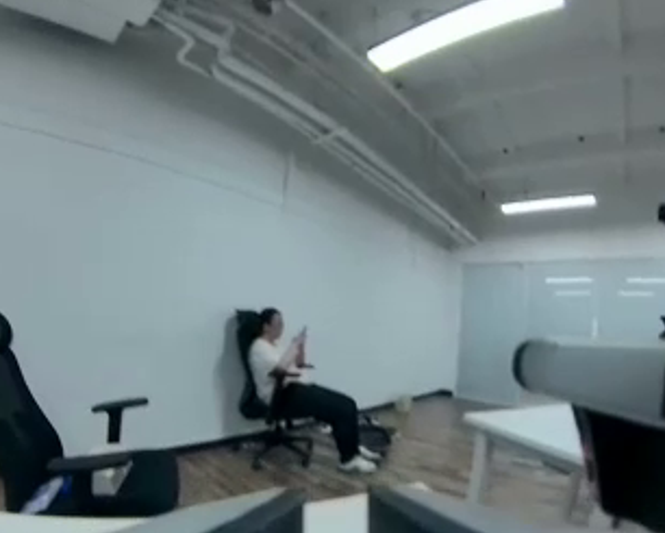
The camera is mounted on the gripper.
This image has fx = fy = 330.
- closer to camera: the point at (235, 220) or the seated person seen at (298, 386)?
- I'd say the seated person seen at (298, 386).
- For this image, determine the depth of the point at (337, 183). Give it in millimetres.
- Close to 3229 millimetres.
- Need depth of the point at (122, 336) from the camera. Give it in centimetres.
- Its depth is about 168.5 centimetres.
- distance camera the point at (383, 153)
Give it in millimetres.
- The point at (383, 153) sits about 3360 millimetres away.
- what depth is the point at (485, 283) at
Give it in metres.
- Looks like 4.704 metres.
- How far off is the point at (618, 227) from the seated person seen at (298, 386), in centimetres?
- Just about 454.0 centimetres.
